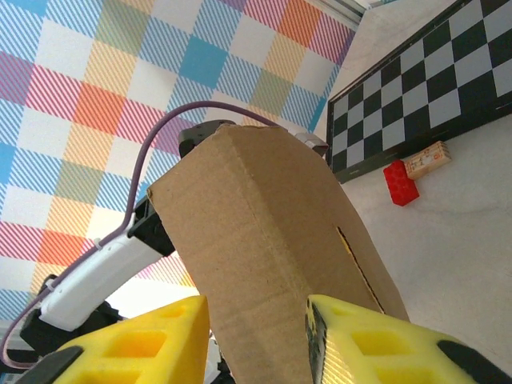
Q: Hit the red block @ [404, 192] sideways toward the farthest side edge of the frame. Which way is that, left or right?
A: left
Q: If a hook dragged the red block @ [404, 192] horizontally until it reached the nearer side edge of the picture, would it move left or right?
A: right
